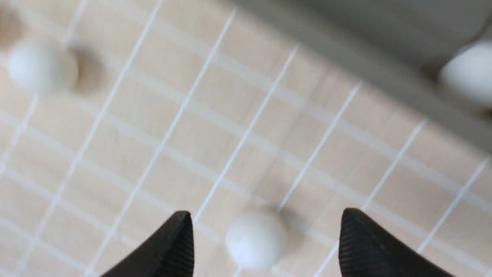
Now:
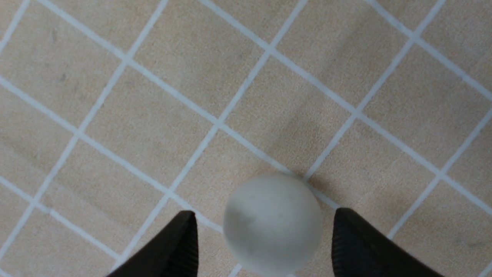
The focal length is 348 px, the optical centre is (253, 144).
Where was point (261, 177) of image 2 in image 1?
[248, 211]
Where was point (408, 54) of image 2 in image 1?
[335, 129]
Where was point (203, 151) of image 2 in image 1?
[213, 196]
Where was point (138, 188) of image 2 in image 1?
hidden
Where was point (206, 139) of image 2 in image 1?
[214, 188]
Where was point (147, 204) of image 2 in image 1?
hidden
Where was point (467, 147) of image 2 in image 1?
[382, 184]
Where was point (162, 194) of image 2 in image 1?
hidden
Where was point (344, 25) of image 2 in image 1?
[292, 114]
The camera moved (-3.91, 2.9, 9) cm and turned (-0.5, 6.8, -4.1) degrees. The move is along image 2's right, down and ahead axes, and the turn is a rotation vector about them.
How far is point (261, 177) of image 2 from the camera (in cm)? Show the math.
Same point in image 1: (248, 211)
Lens distortion: small
Without the rotation = (248, 211) rotated by (0.5, -6.8, 4.1) degrees = (202, 206)
Disparity in x = 202 - 261 = -59 px
Pixels from centre = 202 - 253 = -51 px
Depth = (focal length * move right - pixels from centre * move ahead) / disparity = (348 * (-3.91) - (-51) * 9) / (-59) = (-1360.68 - (-459)) / (-59) = -901.68 / (-59) = 15.3 cm
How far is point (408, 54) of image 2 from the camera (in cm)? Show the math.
Same point in image 1: (335, 129)
Lens distortion: small
Without the rotation = (335, 129) rotated by (0.5, -6.8, 4.1) degrees = (293, 131)
Disparity in x = 293 - 408 = -115 px
Pixels from centre = 293 - 253 = 40 px
Depth = (focal length * move right - pixels from centre * move ahead) / disparity = (348 * (-3.91) - 40 * 9) / (-115) = (-1360.68 - 360) / (-115) = -1720.68 / (-115) = 15.0 cm
